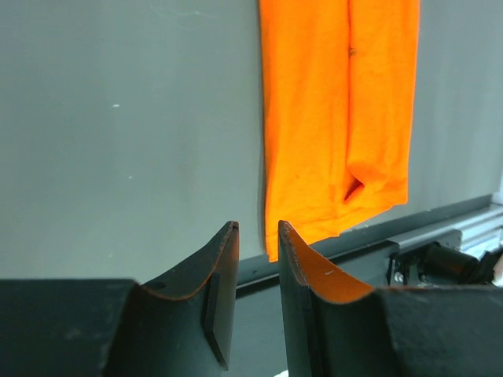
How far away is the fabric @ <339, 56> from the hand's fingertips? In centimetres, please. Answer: 22.9 centimetres
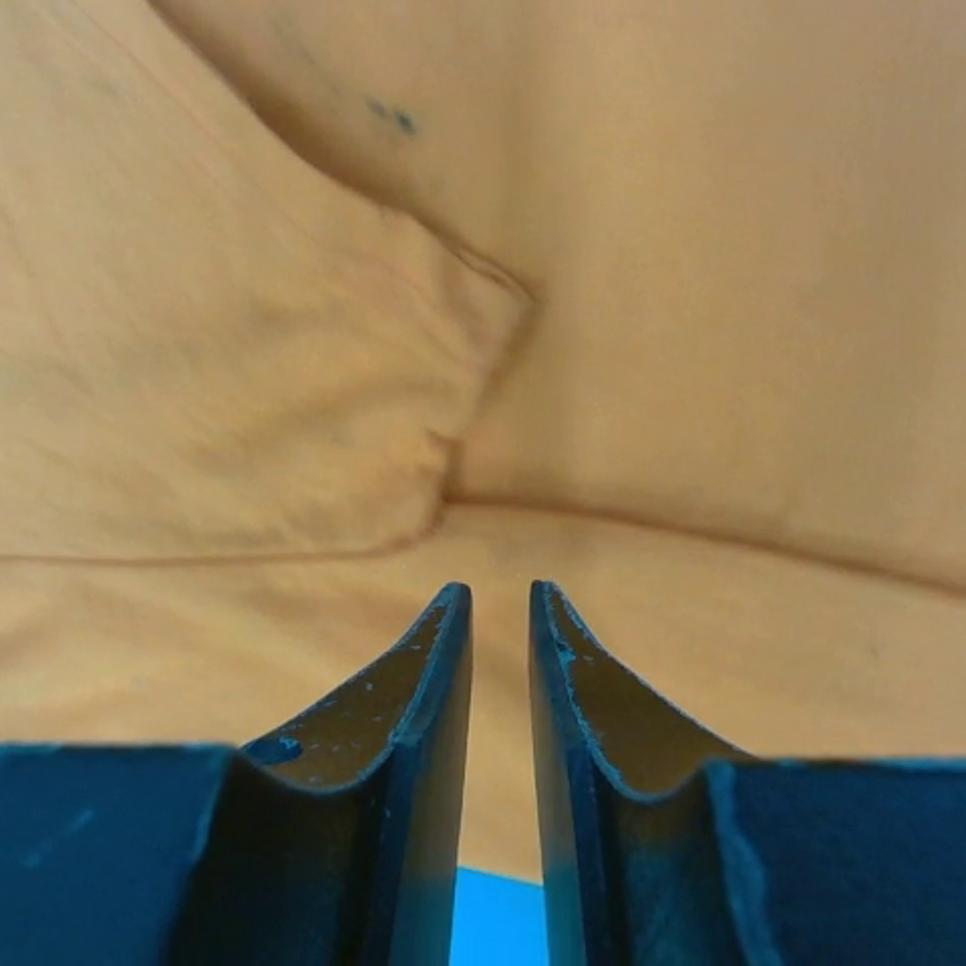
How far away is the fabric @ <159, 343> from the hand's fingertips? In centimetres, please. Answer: 10.7 centimetres
